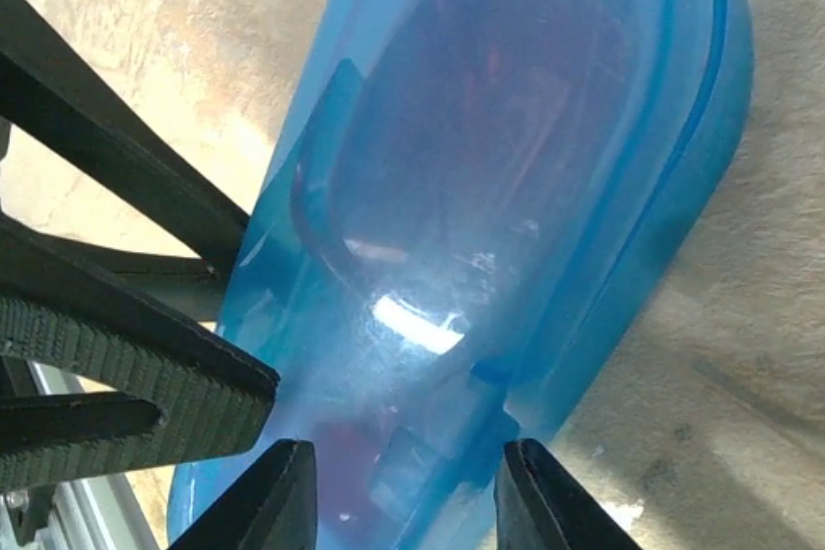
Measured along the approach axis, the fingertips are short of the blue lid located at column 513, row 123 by 0.8 cm.
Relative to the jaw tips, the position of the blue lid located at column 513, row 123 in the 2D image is higher.
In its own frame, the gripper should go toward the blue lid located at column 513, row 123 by 1.3 cm right and 5.1 cm up.
